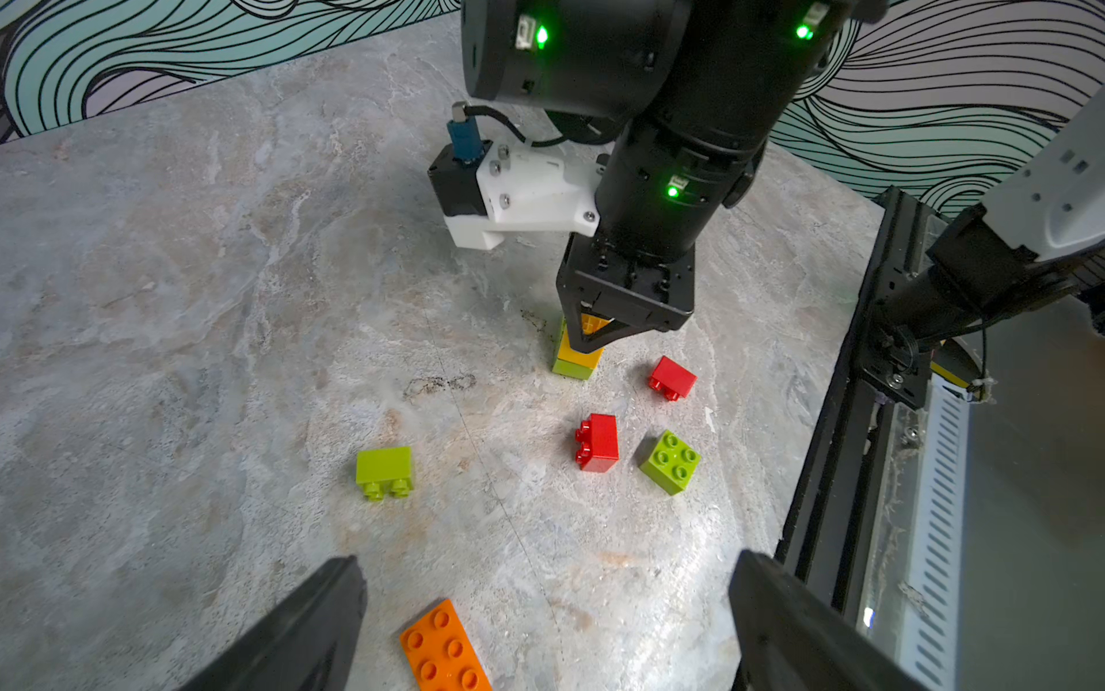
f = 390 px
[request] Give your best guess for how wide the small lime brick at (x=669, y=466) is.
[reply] About 3 centimeters
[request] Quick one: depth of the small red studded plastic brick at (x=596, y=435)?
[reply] About 28 centimeters
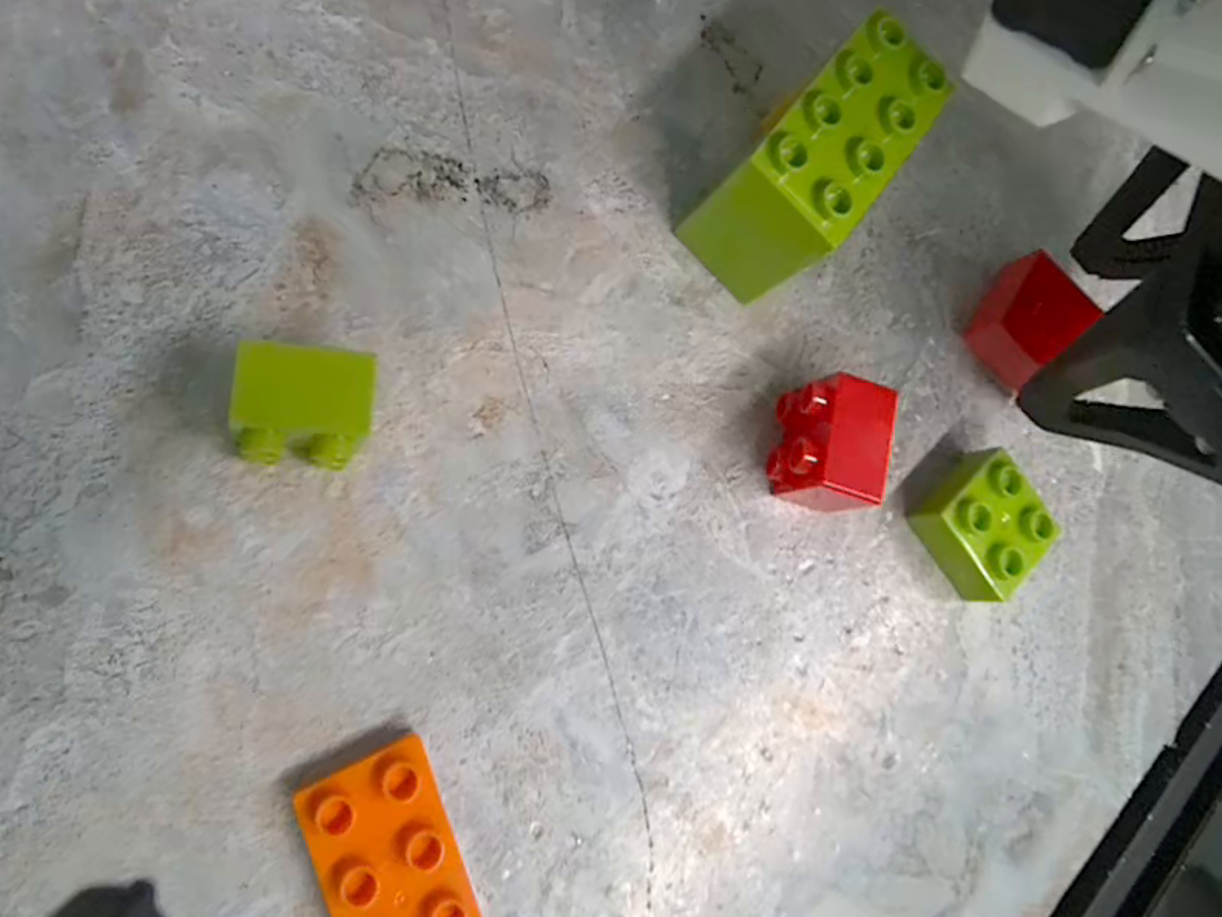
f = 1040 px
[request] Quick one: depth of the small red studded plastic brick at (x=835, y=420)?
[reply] About 29 centimeters
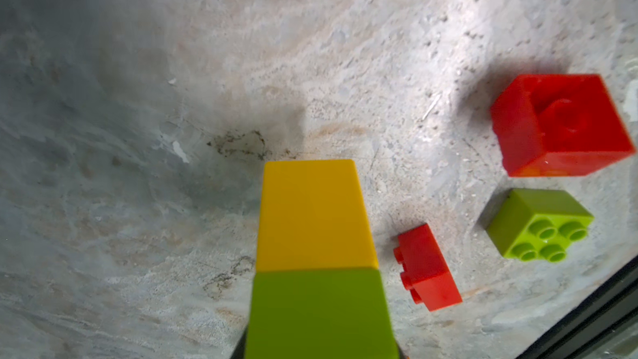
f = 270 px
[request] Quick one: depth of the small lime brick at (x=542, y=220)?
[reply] About 13 centimeters
